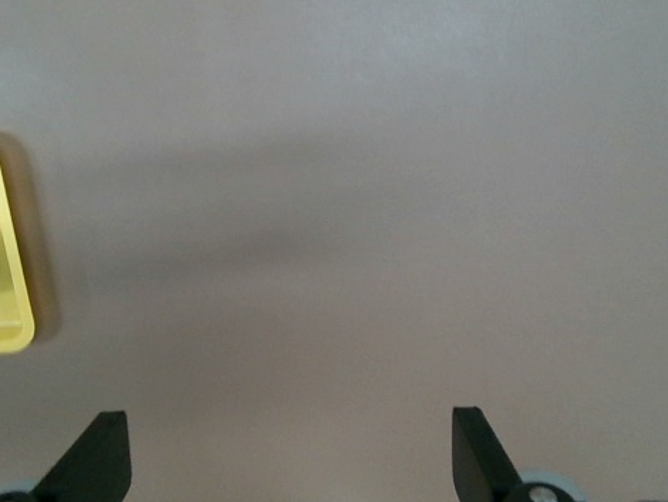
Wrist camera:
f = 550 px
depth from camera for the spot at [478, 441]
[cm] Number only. 13.0
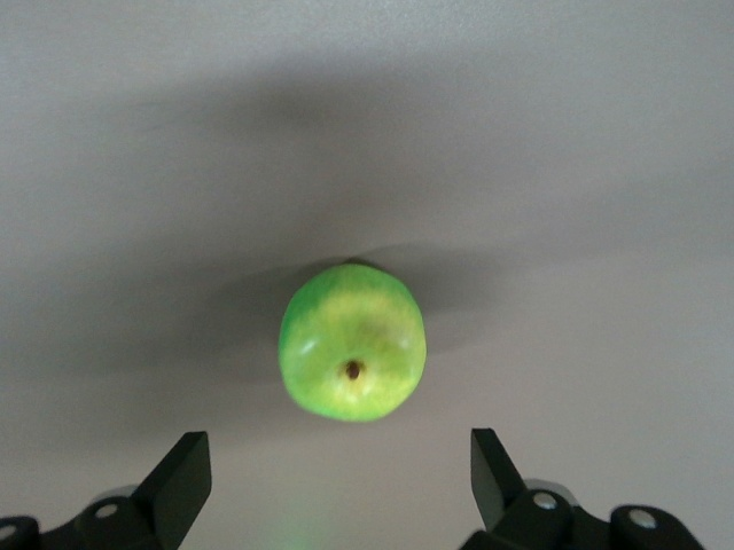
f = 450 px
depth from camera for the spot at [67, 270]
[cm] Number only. 25.6
